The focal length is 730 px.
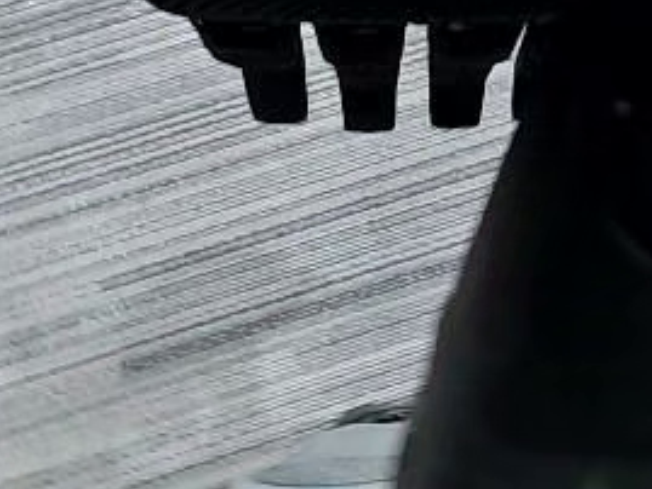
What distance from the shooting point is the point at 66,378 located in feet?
2.034

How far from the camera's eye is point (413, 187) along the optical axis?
610 millimetres

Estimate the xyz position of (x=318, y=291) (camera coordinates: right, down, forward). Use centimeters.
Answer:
(-0.4, 3.8, 60.4)

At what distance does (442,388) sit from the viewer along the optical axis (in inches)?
2.88

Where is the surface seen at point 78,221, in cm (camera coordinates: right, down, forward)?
(-20.3, -1.9, 64.3)

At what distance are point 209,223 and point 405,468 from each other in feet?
1.829

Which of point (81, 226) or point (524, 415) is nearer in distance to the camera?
point (524, 415)

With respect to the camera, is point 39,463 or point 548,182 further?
point 39,463

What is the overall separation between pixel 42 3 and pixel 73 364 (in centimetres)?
32.0

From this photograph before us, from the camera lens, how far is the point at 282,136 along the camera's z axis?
633 millimetres

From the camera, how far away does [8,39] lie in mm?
684

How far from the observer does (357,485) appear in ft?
0.739

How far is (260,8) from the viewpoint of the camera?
0.078 metres

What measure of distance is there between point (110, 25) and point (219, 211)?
0.198 meters

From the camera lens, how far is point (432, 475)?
76 mm

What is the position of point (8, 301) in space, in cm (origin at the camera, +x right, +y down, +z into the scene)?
(-25.6, 4.7, 63.9)

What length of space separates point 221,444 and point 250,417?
0.099 feet

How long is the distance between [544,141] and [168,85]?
63.0 cm

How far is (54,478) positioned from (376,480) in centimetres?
45.8

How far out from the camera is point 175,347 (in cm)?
61.2
